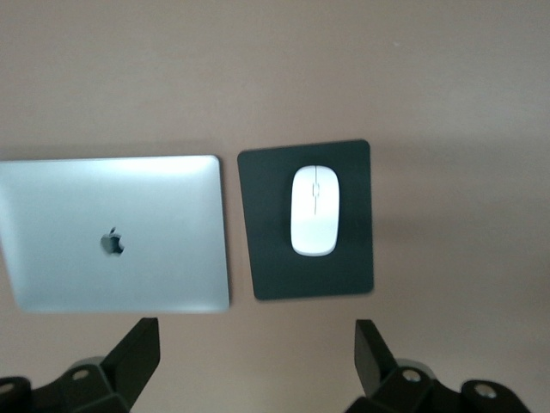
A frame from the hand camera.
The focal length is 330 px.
Operator: If the arm on the image's left takes whichever of the two is further left, which does it take, the white mouse or the silver laptop?
Robot: the silver laptop
Operator: Scanning sideways across the image, starting from which edge, left or right, would the silver laptop turn up later?
Robot: right
